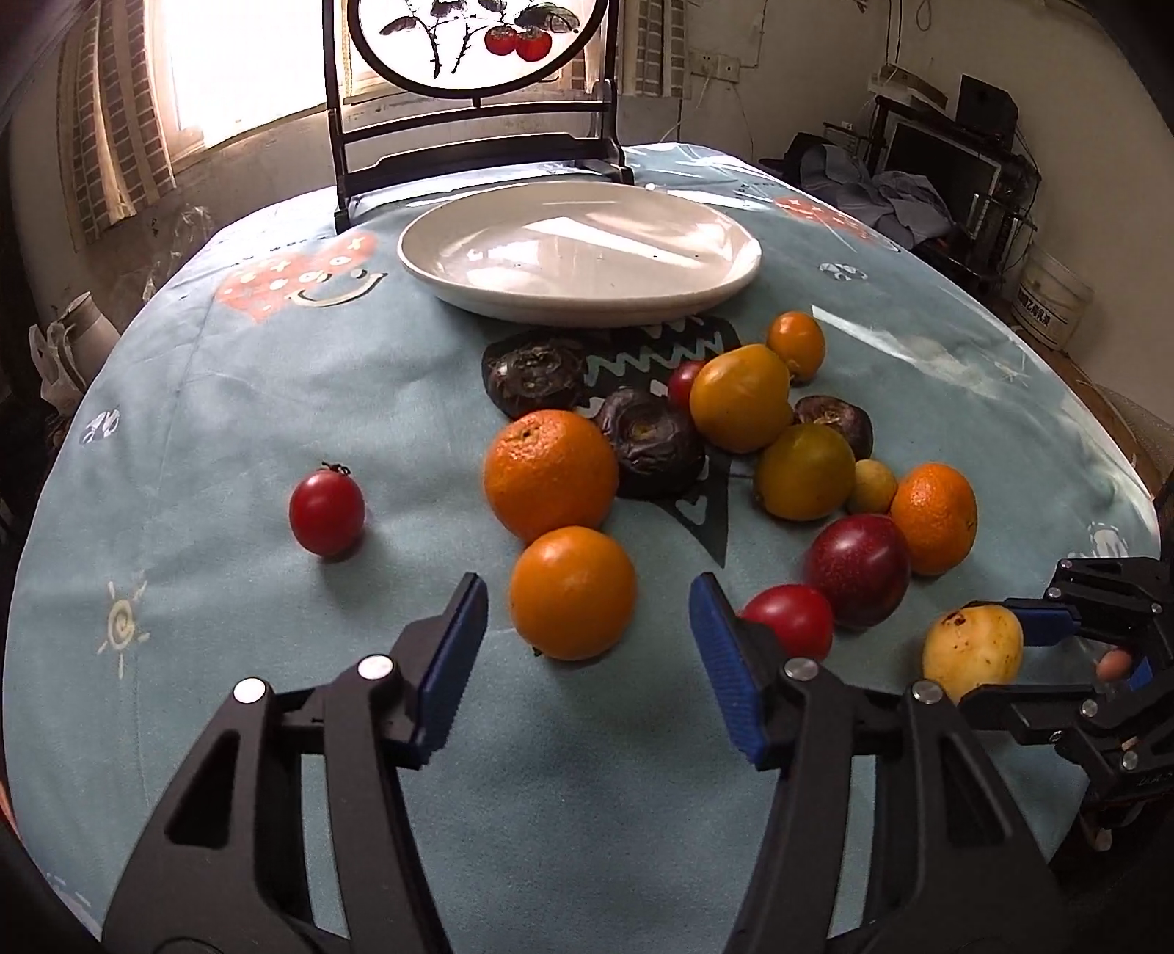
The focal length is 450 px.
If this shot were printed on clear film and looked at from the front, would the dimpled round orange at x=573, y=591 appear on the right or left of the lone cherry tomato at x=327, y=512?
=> right
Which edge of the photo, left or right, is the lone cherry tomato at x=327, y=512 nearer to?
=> left
